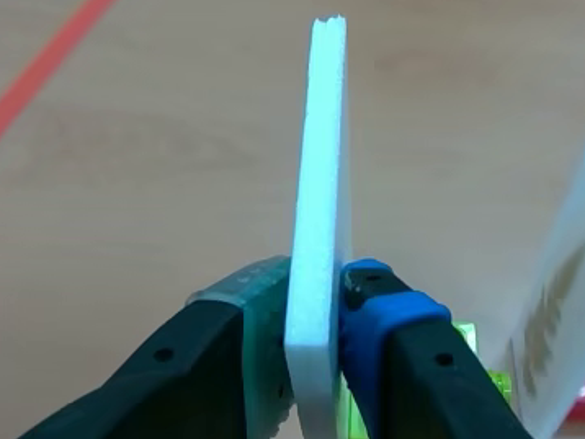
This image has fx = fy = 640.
- Am I right that the spot at pixel x=224, y=170 is closer to the camera than the white card at x=327, y=141, or not?
- no
- Am I right that the spot at pixel x=151, y=92 is closer to the camera than the spot at pixel x=546, y=139, or not?
- no
- Am I right that the spot at pixel x=214, y=412 is closer to the camera than the spot at pixel x=218, y=103, or not?
- yes
- Am I right that the spot at pixel x=278, y=363 is closer to the camera than the spot at pixel x=571, y=64, or not?
- yes
- How far does the white card at x=327, y=141 sit from the spot at pixel x=278, y=363?
- about 40 mm
